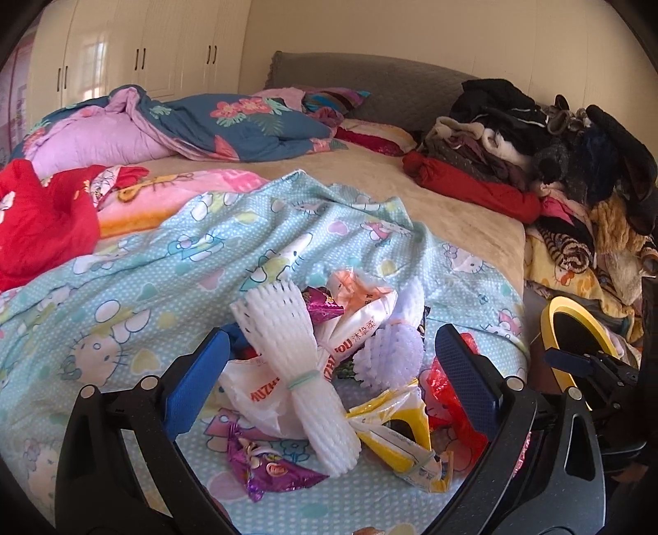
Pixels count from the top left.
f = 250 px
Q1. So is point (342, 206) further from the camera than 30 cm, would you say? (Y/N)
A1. Y

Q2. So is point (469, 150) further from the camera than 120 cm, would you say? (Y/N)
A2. N

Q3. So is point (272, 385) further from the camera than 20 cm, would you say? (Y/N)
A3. N

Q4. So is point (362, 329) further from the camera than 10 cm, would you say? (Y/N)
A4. Y

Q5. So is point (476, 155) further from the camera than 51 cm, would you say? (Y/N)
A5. Y

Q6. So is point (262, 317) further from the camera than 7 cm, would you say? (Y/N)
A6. Y

